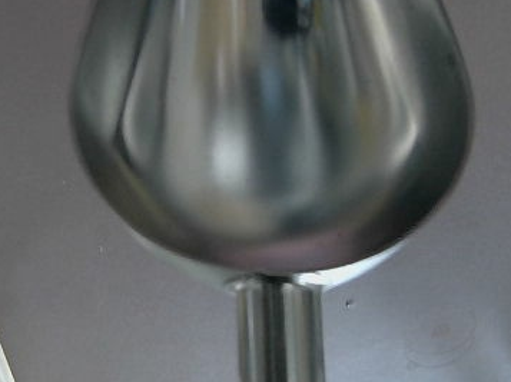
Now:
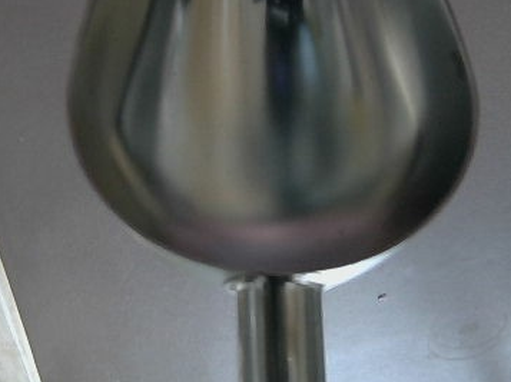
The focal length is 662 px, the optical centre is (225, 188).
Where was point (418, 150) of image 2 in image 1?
moved
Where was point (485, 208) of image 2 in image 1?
hidden
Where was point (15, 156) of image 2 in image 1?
out of view
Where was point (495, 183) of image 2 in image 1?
hidden
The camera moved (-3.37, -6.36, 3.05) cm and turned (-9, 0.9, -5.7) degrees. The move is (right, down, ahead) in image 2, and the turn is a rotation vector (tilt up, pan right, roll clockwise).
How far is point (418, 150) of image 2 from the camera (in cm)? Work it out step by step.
Same point in image 1: it moved, so can't triangulate
Estimated depth ≈ 13.7 cm
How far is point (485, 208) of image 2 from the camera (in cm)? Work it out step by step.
Same point in image 1: hidden, so can't triangulate
Estimated depth ≈ 43.0 cm
